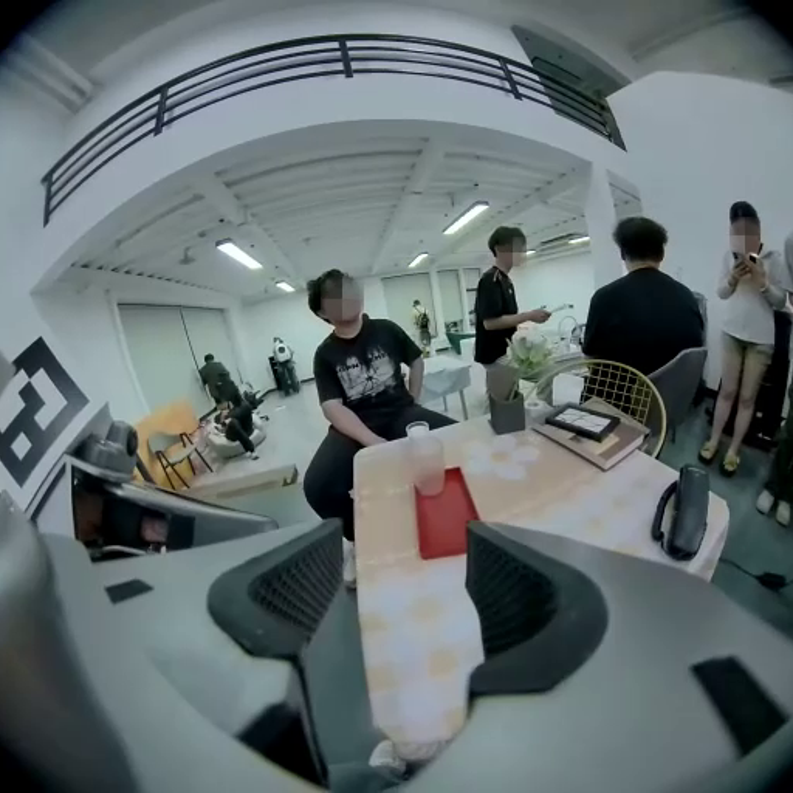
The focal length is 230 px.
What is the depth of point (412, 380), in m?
1.212
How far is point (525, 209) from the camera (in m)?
2.663
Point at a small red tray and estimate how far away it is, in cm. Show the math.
Location: (445, 513)
Edge pixels: (417, 515), (476, 510)
Size in the image = sqrt((476 - 417)^2 + (515 - 510)^2) = 59 px
Physical size: about 10.3 cm
Distance from the camera = focal length * physical size / size in the image = 230 * 10.3 / 59 = 40.2 cm
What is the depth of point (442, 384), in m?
2.136
